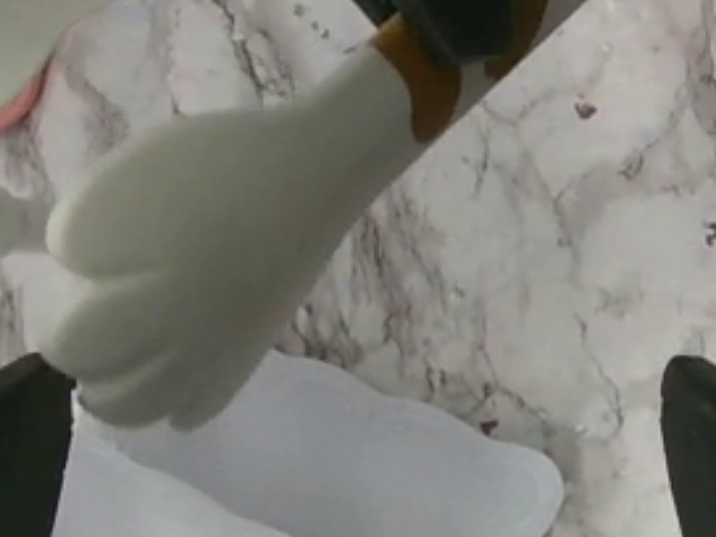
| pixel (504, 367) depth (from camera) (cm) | 48.1 |
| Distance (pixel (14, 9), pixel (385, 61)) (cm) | 9.8 |
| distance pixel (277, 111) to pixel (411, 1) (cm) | 2.4 |
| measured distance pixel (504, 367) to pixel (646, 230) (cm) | 9.1 |
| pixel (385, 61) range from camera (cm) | 15.0 |
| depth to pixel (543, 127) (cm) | 47.1 |
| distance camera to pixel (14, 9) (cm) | 21.1 |
